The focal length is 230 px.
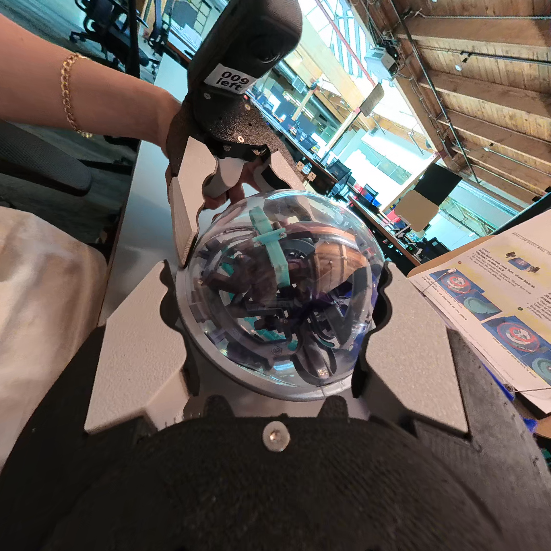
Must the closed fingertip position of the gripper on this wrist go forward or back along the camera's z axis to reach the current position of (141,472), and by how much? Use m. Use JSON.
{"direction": "back", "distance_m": 0.108}

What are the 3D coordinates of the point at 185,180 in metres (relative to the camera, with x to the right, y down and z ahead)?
(-0.066, -0.070, 0.170)

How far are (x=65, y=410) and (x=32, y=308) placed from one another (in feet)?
0.608

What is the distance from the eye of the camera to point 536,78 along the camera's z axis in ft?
11.275

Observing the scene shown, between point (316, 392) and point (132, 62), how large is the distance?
1418 mm

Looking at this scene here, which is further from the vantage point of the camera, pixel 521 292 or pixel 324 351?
pixel 521 292

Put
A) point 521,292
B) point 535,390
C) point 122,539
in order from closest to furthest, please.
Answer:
point 122,539
point 535,390
point 521,292

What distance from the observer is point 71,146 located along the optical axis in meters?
1.439

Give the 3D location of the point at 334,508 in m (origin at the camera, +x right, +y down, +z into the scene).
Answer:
(0.010, 0.041, 0.040)

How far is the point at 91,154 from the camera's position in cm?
150.7

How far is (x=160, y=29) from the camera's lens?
387.8cm

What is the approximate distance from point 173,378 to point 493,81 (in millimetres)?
6552

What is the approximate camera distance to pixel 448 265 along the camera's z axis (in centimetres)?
51.0

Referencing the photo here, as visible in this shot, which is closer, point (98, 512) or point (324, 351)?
point (98, 512)

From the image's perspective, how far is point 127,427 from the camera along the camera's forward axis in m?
0.054

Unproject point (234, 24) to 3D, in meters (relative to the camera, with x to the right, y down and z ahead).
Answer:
(-0.027, -0.161, 0.148)

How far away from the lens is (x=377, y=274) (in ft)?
0.454

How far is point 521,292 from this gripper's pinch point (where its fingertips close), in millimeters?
535

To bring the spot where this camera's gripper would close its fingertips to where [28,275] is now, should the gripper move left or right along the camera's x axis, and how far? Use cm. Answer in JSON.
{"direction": "left", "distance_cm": 19.2}

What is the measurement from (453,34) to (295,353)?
5.751m

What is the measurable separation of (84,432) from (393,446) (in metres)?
0.069

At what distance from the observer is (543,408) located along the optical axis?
0.330 m

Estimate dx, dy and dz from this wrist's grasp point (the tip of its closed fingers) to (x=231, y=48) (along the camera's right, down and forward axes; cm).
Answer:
(-3.0, -14.2, 0.6)

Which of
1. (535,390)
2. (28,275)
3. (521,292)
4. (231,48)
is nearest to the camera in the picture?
(231,48)

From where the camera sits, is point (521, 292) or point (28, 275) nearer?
point (28, 275)

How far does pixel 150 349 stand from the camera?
0.239 feet
